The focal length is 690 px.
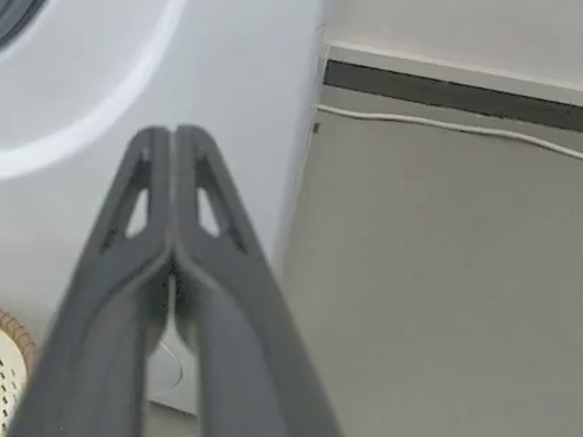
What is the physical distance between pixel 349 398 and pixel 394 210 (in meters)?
0.25

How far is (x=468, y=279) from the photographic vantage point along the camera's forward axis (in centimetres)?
79.0

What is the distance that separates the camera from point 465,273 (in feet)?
2.61

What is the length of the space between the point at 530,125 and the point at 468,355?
37.9 centimetres

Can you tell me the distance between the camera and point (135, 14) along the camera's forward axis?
34.2cm

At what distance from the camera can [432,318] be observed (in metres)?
0.75

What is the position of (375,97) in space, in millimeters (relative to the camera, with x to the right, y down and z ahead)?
(116, -172, 981)

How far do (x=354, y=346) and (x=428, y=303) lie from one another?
0.10 meters

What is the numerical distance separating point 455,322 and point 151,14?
0.51m

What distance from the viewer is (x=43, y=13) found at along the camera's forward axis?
0.36 meters

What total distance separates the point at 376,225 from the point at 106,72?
502 mm

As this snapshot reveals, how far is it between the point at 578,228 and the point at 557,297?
11.2 centimetres

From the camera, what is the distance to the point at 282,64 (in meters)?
0.33

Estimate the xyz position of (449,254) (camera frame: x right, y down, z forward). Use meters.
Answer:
(0.167, 0.035, 0.807)

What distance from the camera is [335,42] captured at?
0.94m

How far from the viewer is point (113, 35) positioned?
0.35 metres

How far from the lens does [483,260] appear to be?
809mm

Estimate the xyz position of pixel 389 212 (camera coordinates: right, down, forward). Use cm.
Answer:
(11.0, -1.0, 83.9)
